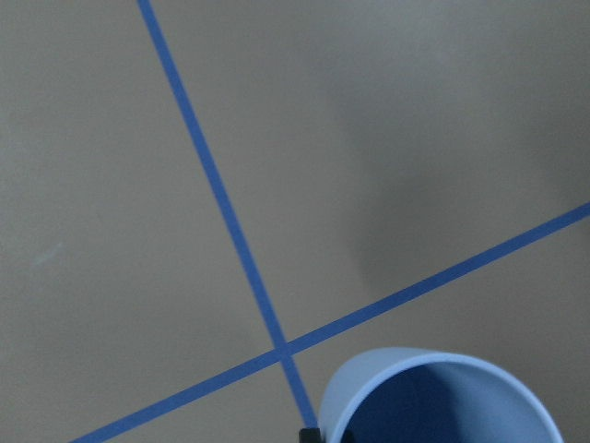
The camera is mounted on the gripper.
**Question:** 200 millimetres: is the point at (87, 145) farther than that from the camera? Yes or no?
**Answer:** Yes.

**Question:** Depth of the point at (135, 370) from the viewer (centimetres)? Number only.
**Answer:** 30.3

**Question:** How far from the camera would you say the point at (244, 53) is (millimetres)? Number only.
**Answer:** 340

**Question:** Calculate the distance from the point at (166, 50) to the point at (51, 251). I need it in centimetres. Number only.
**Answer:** 17.8

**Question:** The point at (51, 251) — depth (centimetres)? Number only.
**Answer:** 31.5

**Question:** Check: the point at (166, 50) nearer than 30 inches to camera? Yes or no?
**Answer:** Yes.

